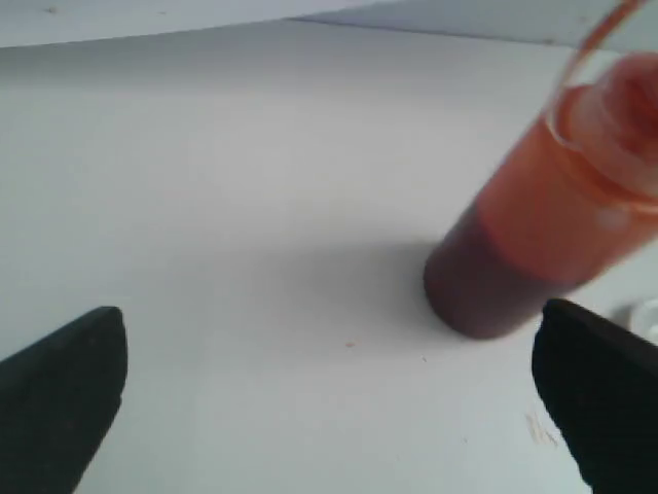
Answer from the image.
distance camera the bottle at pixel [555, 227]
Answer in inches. 7.8 in
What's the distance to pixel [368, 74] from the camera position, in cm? 41.4 cm
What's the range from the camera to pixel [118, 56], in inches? 15.0 in
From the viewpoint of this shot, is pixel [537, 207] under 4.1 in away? no
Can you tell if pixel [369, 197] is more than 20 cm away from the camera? yes
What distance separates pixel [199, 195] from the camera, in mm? 330 mm
